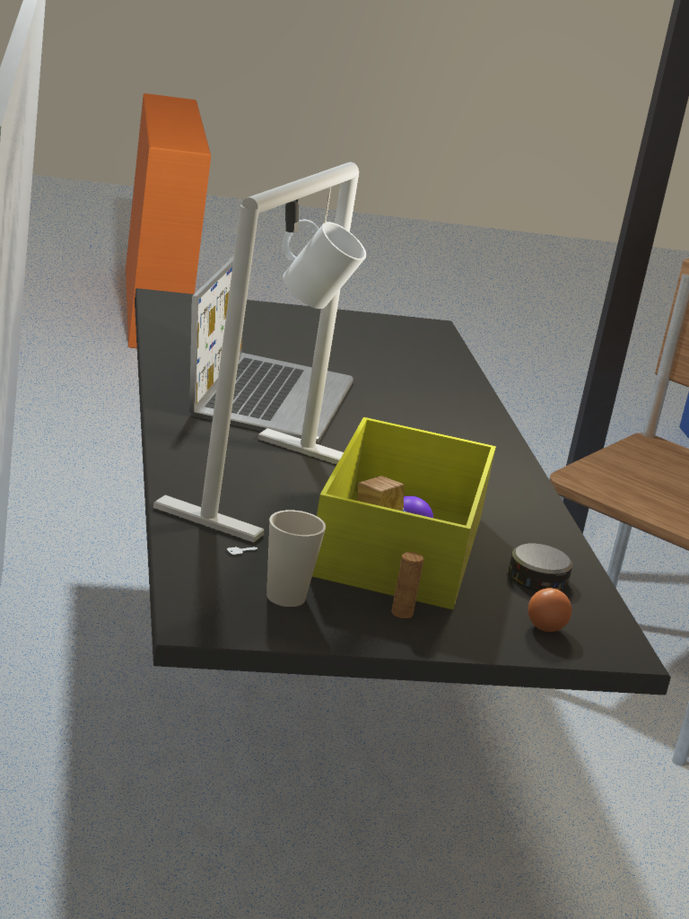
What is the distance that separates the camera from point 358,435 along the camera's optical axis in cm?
219.7

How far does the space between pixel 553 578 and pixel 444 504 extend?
25.5 cm

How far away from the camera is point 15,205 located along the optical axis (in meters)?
2.140

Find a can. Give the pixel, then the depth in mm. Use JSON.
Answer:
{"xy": [540, 567], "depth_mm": 2084}

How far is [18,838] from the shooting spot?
8.039 ft

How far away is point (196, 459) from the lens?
2.323m

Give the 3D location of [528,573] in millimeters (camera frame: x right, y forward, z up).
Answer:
(252, 2087, -157)

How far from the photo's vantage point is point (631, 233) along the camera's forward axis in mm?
3283

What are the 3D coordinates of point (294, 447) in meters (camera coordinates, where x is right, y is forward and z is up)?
(-0.079, 2.403, 0.019)

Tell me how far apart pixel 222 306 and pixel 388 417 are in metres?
0.338

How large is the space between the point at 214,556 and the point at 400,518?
26.0 centimetres

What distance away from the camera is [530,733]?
2971 mm

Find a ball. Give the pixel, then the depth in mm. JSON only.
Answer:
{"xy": [549, 609], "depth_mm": 1960}

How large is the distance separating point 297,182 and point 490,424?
2.419 feet

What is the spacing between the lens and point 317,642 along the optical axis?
1877mm

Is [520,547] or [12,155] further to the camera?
[520,547]

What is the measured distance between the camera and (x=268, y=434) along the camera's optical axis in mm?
2422

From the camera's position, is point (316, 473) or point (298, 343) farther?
point (298, 343)

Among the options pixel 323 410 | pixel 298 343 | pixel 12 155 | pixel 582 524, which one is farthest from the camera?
pixel 582 524
